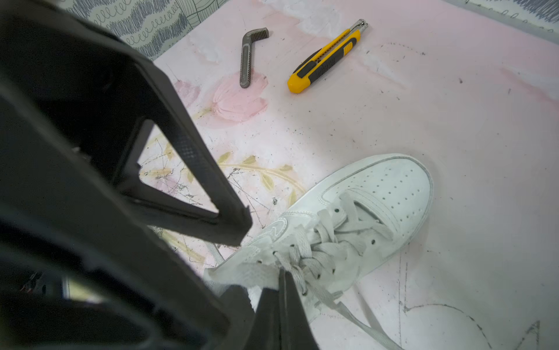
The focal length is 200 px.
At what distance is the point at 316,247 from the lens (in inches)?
5.84

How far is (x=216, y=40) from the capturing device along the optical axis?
1.360 ft

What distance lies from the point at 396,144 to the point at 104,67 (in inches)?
10.82

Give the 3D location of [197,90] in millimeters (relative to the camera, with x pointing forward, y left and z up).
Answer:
(373, 150, 142)

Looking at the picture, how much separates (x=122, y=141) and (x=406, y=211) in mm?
199

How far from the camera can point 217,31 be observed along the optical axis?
0.424 m

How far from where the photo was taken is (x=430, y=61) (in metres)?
0.273

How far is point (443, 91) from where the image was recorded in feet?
0.831

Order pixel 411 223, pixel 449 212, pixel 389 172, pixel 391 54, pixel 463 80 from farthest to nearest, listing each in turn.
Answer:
pixel 391 54
pixel 463 80
pixel 449 212
pixel 389 172
pixel 411 223

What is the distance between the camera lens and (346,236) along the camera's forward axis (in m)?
0.150

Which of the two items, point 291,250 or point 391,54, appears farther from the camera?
point 391,54

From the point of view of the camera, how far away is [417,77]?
26.9cm

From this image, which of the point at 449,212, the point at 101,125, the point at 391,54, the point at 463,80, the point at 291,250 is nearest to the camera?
the point at 101,125

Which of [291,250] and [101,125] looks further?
[291,250]

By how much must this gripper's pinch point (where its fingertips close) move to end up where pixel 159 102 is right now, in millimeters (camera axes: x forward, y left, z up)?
(-16, 48, 77)

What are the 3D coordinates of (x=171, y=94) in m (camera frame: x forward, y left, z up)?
(0.087, 0.047, 0.032)

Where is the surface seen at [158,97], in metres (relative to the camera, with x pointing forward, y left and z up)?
(0.079, 0.048, 0.028)

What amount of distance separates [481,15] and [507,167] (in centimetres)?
22.2

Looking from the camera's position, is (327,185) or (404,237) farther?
(327,185)

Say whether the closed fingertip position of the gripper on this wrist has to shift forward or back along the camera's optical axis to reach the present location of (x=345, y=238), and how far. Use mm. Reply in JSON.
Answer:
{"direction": "forward", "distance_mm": 53}

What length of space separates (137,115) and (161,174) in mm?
278

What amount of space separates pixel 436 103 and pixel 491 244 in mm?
159

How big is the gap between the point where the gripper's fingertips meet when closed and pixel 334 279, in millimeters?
66

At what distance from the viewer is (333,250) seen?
14.0 cm

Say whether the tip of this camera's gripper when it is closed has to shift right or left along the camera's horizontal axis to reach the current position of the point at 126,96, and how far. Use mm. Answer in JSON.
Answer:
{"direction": "left", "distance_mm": 62}

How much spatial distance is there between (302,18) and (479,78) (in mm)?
291

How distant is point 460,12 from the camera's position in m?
0.290
